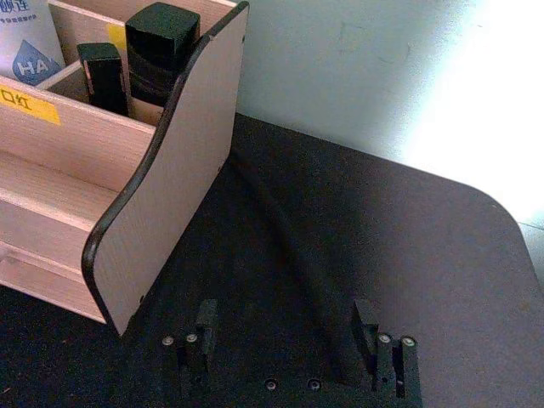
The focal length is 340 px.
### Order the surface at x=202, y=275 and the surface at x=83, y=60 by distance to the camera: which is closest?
the surface at x=83, y=60

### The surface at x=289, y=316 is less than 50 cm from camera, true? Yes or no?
yes

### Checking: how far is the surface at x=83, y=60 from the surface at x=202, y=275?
15.2 cm

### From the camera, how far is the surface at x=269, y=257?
26.0 cm

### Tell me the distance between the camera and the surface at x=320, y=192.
31.5 cm

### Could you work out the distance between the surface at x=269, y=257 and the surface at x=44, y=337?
15.3 cm

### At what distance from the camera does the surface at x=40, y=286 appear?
21.0 cm

